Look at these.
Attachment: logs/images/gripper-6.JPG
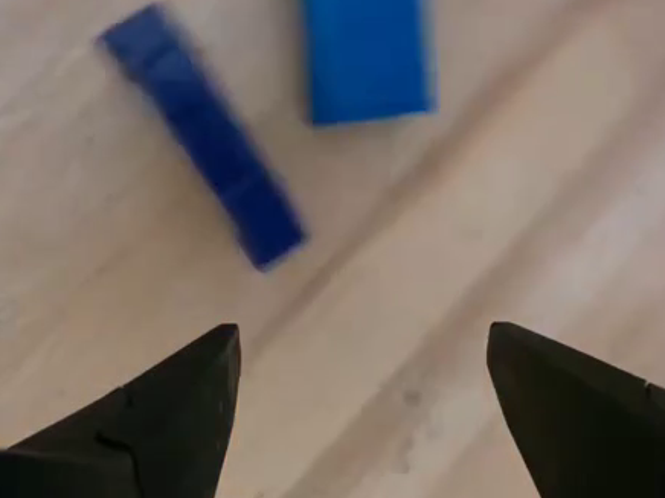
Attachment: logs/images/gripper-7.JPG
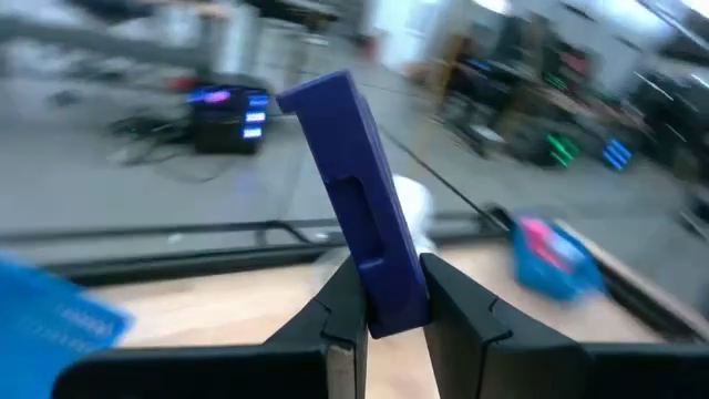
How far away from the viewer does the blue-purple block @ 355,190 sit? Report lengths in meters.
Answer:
0.082
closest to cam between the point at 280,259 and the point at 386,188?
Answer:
point at 386,188
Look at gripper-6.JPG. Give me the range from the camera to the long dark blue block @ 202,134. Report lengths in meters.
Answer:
0.111
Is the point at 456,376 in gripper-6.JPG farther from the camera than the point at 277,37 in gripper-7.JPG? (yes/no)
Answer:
No
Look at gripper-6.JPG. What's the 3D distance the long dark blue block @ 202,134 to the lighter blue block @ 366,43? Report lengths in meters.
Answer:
0.056
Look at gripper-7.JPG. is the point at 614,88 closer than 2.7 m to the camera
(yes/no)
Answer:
No
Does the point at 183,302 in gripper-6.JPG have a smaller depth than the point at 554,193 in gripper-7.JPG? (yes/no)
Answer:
Yes
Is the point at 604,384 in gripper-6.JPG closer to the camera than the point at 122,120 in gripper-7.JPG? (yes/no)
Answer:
Yes
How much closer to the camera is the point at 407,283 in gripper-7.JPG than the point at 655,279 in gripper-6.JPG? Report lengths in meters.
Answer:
0.127
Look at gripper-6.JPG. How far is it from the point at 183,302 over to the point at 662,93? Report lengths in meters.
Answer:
0.194
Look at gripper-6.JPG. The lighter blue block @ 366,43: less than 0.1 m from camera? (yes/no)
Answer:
No
